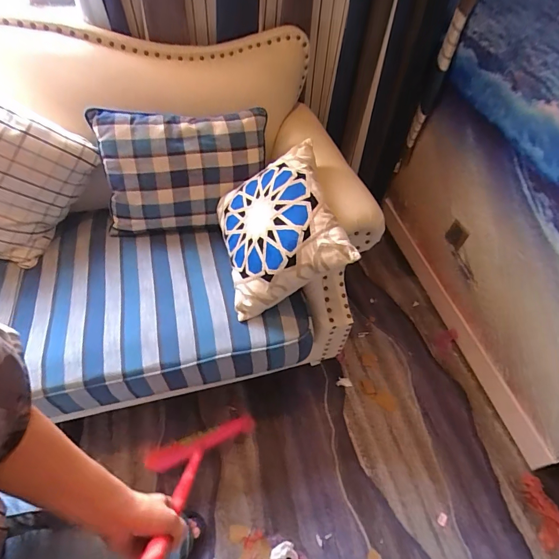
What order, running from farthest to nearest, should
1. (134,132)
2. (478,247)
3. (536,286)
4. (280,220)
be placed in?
(478,247), (536,286), (134,132), (280,220)

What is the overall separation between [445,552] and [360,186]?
108.4cm

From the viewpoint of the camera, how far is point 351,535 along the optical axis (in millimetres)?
1090

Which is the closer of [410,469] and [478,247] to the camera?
[410,469]

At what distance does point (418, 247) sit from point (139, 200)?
46.64 inches

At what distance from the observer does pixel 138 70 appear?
3.748 feet

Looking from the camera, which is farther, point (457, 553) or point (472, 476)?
point (472, 476)

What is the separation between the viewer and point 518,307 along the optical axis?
1268 millimetres

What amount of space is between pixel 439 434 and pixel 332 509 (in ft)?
1.471

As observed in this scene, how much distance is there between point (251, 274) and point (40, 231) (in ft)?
2.149

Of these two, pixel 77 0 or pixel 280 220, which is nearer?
pixel 280 220

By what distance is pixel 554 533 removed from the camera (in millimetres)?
1093

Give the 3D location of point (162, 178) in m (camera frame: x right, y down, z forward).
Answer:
(-0.339, -0.292, 1.076)

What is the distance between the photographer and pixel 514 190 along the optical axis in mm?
1207

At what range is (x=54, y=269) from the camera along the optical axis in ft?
3.765

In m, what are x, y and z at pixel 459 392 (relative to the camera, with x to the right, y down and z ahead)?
(0.696, 0.439, 1.440)

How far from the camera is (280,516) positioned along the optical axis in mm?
1105

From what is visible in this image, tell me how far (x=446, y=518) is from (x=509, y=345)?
61.2 centimetres

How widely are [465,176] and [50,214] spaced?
145.0 centimetres

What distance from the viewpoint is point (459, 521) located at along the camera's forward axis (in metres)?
1.119

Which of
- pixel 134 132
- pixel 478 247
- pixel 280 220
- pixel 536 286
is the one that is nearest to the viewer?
pixel 280 220

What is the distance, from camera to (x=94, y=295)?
1.095 m

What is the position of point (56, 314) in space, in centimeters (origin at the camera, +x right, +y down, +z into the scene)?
(-63.4, 9.8, 105.9)
